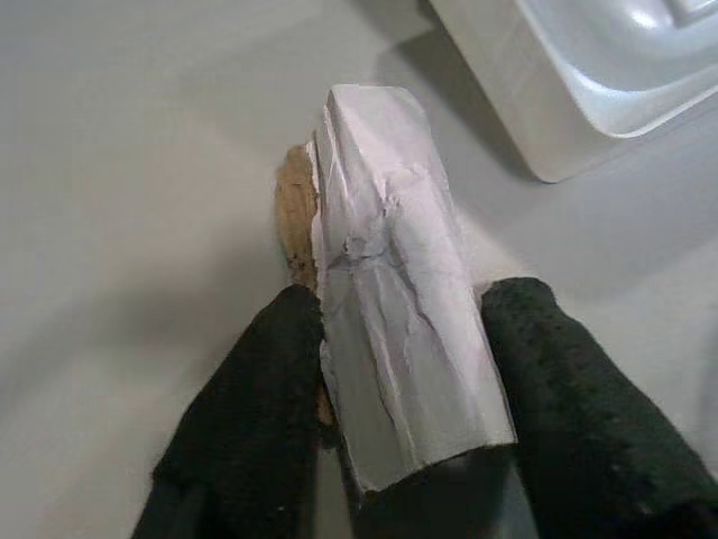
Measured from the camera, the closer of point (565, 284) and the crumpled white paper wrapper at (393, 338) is the crumpled white paper wrapper at (393, 338).
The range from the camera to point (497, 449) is eight centimetres.
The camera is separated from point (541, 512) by six centimetres.
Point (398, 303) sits eight centimetres from the camera.
